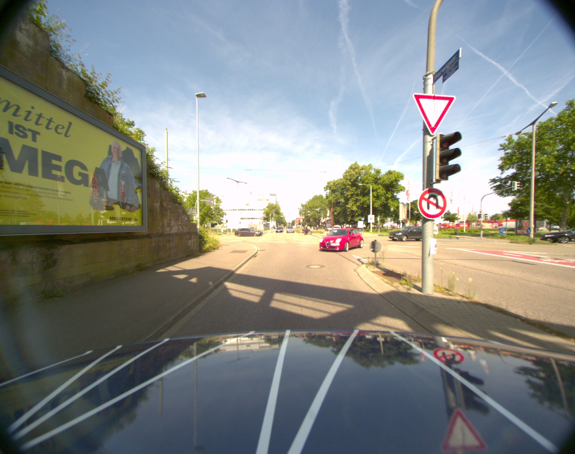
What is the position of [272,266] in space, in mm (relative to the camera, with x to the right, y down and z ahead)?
(-710, 1604, 8711)

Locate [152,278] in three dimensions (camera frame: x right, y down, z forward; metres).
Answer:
(-4.30, 1.55, 6.36)

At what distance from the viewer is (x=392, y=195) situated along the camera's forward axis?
5798 cm

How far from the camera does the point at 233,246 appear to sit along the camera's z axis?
1688 cm

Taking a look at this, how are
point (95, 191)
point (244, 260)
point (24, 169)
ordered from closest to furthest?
point (24, 169) → point (95, 191) → point (244, 260)

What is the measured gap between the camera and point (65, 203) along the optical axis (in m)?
4.35

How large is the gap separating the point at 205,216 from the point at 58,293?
70731 millimetres

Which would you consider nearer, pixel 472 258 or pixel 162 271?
pixel 162 271

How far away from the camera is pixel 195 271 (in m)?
7.35

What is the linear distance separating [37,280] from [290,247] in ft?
43.6

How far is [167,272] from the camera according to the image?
722cm

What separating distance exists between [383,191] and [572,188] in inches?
1397

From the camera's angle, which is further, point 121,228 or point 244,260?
point 244,260

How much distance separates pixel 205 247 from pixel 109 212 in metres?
6.17

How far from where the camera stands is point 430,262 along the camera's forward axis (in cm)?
910

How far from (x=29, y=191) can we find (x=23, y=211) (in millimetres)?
397

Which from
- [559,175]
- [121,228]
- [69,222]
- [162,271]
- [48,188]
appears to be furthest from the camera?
[559,175]

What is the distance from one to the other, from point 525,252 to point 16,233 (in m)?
21.4

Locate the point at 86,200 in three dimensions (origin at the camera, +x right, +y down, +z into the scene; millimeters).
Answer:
(-4789, -685, 4793)

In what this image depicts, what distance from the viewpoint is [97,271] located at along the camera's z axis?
5.24 meters

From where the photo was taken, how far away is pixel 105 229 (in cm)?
527

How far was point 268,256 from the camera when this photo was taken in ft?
38.4

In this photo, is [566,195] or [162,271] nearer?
[162,271]
